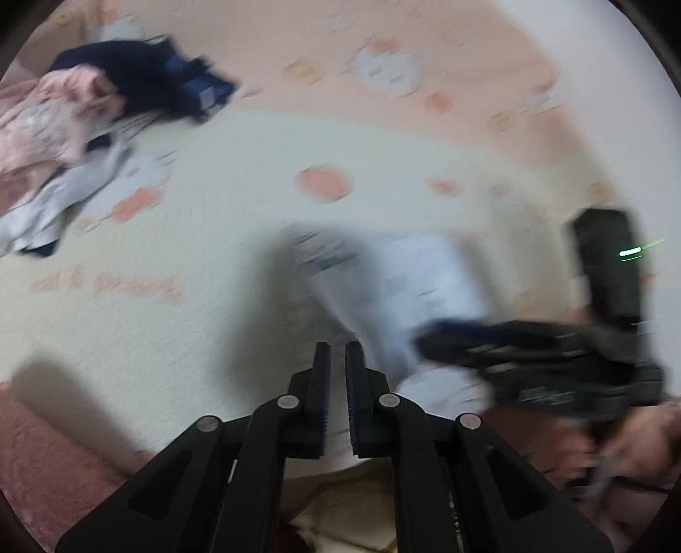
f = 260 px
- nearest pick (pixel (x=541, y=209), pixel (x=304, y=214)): pixel (x=304, y=214)
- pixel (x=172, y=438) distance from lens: 12.4 cm
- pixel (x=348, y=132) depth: 31.5 cm
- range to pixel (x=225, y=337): 16.6 cm
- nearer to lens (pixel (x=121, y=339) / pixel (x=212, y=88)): pixel (x=121, y=339)
